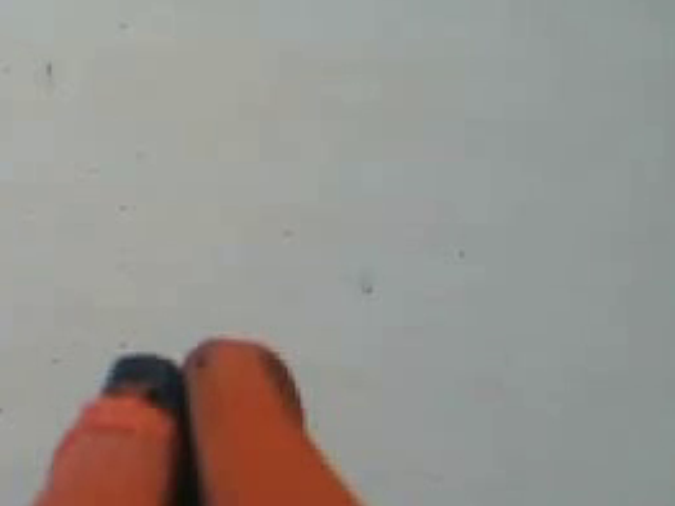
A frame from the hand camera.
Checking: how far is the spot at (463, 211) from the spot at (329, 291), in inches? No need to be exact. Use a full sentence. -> In the real scene, the spot at (463, 211) and the spot at (329, 291) are separated by 3 inches, point to point.
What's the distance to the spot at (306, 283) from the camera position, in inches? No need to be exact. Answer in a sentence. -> The camera's distance to the spot at (306, 283) comes out to 17 inches.
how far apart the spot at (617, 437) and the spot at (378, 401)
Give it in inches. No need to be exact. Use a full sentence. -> The spot at (617, 437) and the spot at (378, 401) sit about 3 inches from each other.
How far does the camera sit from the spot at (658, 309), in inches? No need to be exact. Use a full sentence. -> Judging by eye, the spot at (658, 309) is 17 inches from the camera.
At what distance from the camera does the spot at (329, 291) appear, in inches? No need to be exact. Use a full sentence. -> The distance from the camera to the spot at (329, 291) is 17 inches.
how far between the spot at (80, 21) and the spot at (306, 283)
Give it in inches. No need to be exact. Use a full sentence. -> The distance separating the spot at (80, 21) and the spot at (306, 283) is roughly 8 inches.
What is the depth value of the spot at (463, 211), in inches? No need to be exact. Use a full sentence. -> Along the camera's viewing axis, the spot at (463, 211) is 18 inches out.
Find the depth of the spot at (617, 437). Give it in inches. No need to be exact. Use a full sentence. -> The camera is separated from the spot at (617, 437) by 15 inches.
